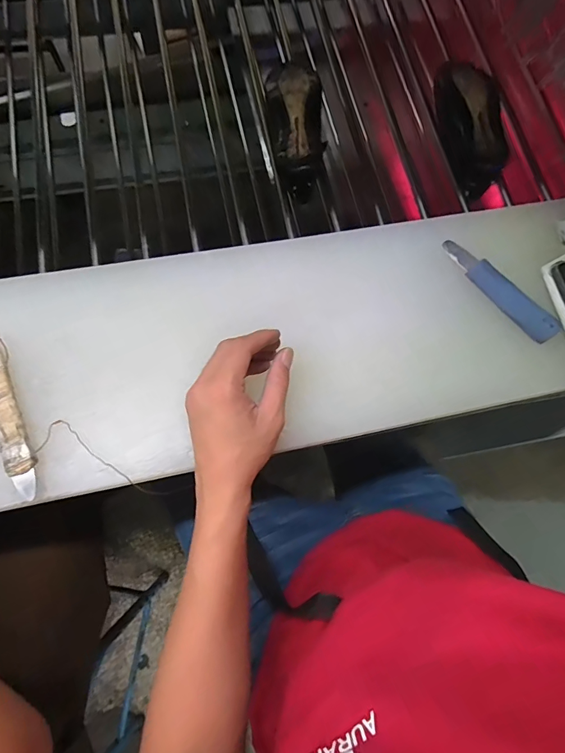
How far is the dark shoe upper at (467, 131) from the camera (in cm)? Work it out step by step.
Edges: (452, 60), (478, 199)
Physical size parallel to the image plane ≈ 21.0 cm
Size in the image = √((478 − 452)² + (199 − 60)²) = 141 px
Focal length ≈ 400 px
Depth = focal length × physical size / size in the image = 400 × 21.0 / 141 = 59.6 cm
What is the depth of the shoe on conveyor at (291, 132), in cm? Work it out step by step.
Edges: (291, 63), (301, 202)
Physical size parallel to the image plane ≈ 19.6 cm
Size in the image = √((301 − 291)² + (202 − 63)²) = 139 px
Depth = focal length × physical size / size in the image = 400 × 19.6 / 139 = 56.4 cm
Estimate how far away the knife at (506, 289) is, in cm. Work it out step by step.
Edges: (446, 240), (552, 337)
Physical size parallel to the image plane ≈ 16.5 cm
Size in the image = √((552 − 446)² + (337 − 240)²) = 144 px
Depth = focal length × physical size / size in the image = 400 × 16.5 / 144 = 45.8 cm
